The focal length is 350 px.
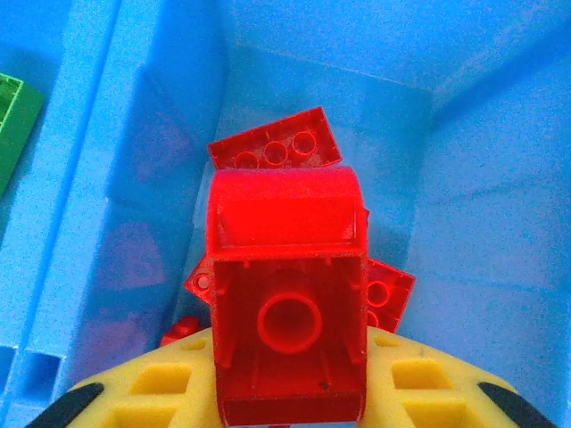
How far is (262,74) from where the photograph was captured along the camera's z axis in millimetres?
205

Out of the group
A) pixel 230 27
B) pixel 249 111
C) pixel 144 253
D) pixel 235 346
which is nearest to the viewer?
pixel 235 346

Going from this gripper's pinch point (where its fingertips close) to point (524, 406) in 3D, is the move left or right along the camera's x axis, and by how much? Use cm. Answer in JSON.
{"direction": "right", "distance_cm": 3.7}

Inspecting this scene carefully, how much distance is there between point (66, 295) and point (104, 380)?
3.1 cm

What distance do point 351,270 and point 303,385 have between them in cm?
2.5

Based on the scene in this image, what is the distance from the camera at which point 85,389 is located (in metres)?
0.06

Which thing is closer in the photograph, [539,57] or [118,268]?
[118,268]

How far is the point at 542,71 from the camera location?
12.8 centimetres

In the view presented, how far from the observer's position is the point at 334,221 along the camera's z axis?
0.217 feet

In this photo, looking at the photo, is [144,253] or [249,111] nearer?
[144,253]

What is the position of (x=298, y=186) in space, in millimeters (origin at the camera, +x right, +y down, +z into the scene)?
(2, -5, 68)

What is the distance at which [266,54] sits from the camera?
0.675 ft

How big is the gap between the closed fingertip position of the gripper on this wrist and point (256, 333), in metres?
0.03

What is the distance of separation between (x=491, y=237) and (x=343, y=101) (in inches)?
4.50

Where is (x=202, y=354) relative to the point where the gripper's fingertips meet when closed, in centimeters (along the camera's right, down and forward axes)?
(-1.9, -0.5, -1.8)

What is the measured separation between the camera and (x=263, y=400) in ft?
0.22

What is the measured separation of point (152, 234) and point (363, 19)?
13.6cm

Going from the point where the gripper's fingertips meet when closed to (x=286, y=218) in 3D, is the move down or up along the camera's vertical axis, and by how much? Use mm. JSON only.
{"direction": "up", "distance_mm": 35}

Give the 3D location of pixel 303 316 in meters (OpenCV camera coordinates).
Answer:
(0.003, 0.021, 0.070)

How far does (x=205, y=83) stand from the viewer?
15.8 cm

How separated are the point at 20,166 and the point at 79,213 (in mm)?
140

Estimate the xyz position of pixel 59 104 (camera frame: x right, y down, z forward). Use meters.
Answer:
(-0.059, -0.029, 0.090)

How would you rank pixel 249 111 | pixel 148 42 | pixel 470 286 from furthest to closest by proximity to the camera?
pixel 249 111
pixel 470 286
pixel 148 42

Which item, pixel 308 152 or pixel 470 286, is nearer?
pixel 470 286

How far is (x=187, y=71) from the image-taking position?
0.425 ft

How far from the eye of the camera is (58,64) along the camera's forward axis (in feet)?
0.65

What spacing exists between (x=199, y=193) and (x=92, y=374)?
10.7 centimetres
